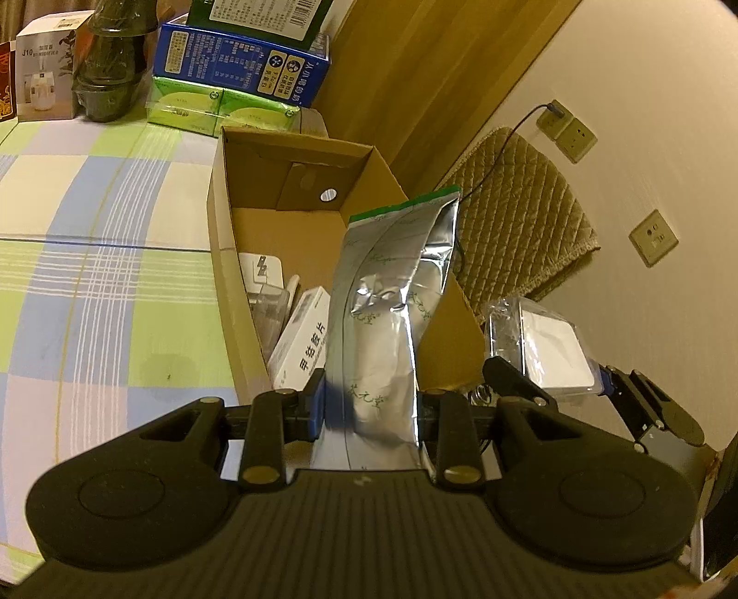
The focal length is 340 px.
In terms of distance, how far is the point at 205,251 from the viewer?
391 mm

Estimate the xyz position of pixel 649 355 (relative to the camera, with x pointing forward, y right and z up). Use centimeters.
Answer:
(49.2, 56.6, -12.2)

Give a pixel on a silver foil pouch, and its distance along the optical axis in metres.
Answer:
[387,314], 0.124 metres

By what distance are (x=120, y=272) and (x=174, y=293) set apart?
7.3cm

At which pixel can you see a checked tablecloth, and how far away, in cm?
(92, 286), 29.4 cm

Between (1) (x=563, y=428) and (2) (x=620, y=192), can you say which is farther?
(2) (x=620, y=192)

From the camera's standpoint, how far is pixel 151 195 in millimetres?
393

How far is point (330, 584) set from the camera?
0.115ft

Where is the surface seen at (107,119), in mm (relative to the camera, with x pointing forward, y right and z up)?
(410, -435, 298)

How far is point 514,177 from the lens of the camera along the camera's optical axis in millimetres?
730

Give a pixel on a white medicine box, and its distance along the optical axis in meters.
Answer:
[300,349], 0.285 meters

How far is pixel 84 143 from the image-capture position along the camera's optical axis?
14.80 inches

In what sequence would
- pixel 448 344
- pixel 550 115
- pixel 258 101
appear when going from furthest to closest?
pixel 550 115, pixel 258 101, pixel 448 344

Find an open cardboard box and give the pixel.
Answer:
(221, 257)

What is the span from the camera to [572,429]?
2.86 inches

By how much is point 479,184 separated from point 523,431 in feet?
2.746

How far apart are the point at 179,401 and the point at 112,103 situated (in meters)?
0.490

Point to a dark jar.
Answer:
[110,69]

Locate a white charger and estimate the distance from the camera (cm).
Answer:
(260, 272), 36.4 cm

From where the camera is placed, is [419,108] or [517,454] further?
[419,108]

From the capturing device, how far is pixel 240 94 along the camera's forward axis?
1.490ft

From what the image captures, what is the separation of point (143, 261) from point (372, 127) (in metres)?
0.660

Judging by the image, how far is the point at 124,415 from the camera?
0.806 feet
